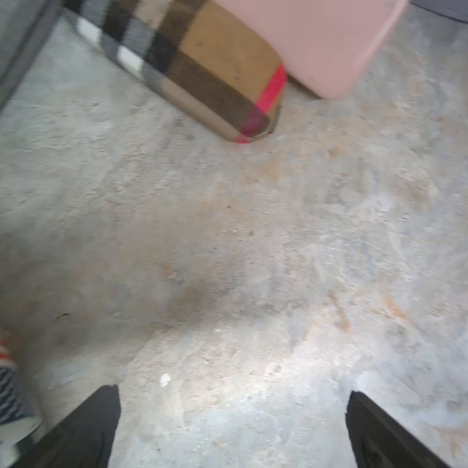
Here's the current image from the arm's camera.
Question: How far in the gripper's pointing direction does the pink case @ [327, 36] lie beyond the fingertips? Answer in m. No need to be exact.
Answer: 0.16 m

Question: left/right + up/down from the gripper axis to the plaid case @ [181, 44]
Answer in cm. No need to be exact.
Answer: left: 3 cm, up: 12 cm

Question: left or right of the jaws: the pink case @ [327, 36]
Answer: right

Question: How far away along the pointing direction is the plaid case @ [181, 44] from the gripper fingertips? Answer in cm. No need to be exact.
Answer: 14 cm

